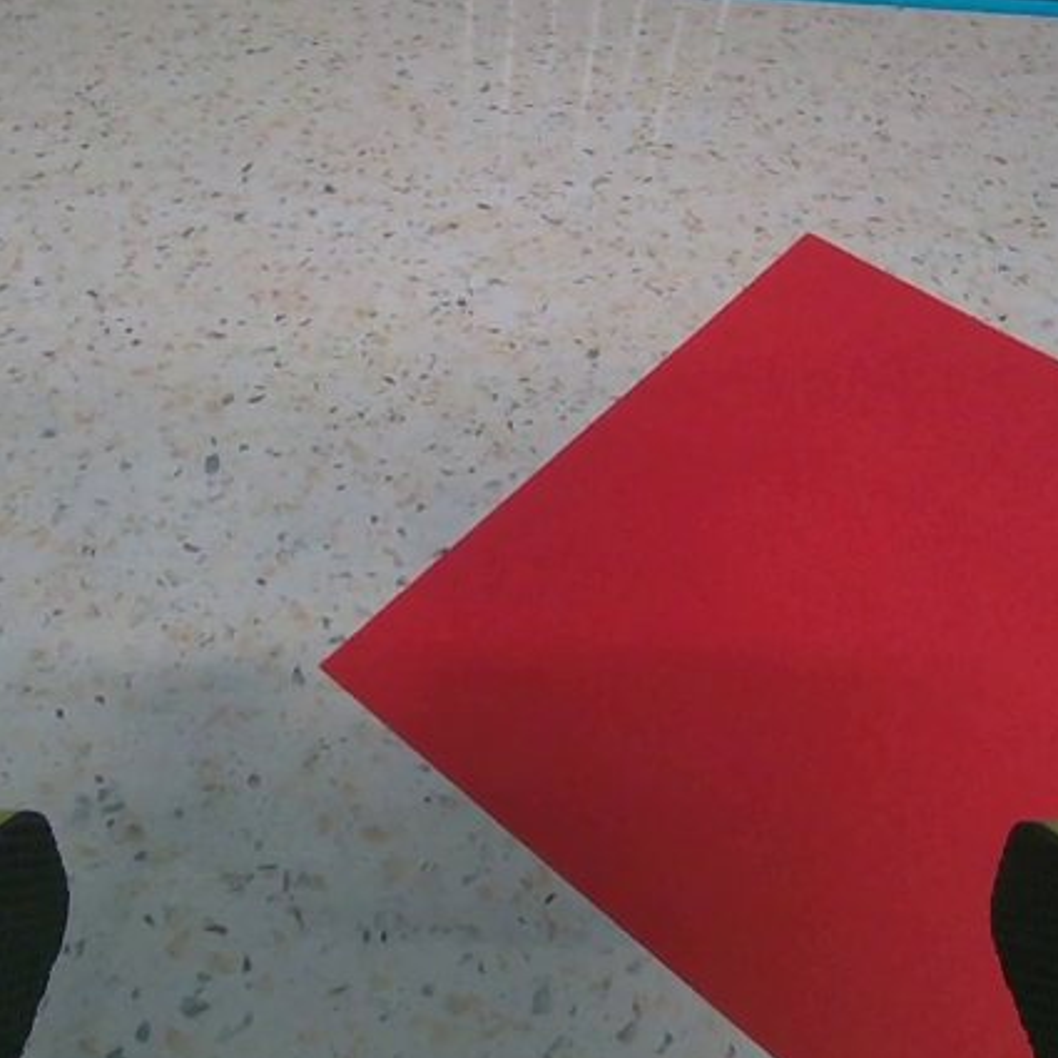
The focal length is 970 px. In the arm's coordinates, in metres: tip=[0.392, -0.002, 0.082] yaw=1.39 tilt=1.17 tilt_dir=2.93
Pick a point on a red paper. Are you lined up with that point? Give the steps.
Red paper: at (875, 593)
Spot straight below the gripper: (490, 1031)
Error right in the image ≈ 0.078 m
Error up in the image ≈ 0.084 m
Image right, in the arm's axes = (cos(yaw), sin(yaw)) = (cos(1.39), sin(1.39)) = (0.180, 0.984)
Image up, in the arm's axes = (-sin(yaw), cos(yaw)) = (-0.984, 0.180)
Move = error right × image right + error up × image up = 0.078 × (0.180, 0.984) + 0.084 × (-0.984, 0.180) = (-0.069, 0.092) m
Target = tip + move = (0.392, -0.002) + (-0.069, 0.092) = (0.323, 0.090) m
Distance to move = √((-0.069)² + 0.092²) = 0.115 m
Lined up (within 0.02 m)? 0.115 ≥ 0.02, so no
